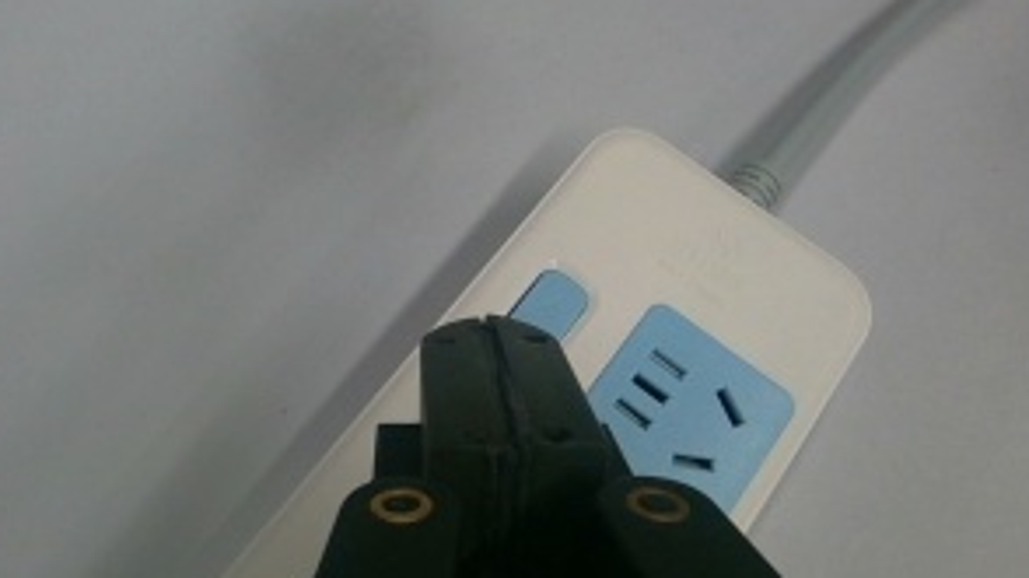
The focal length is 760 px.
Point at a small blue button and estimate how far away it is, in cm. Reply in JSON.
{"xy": [551, 299], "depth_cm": 15.4}
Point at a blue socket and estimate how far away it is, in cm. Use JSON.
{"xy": [691, 415], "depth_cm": 14.8}
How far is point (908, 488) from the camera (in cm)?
17.7
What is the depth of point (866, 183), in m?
0.202
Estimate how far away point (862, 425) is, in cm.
18.1
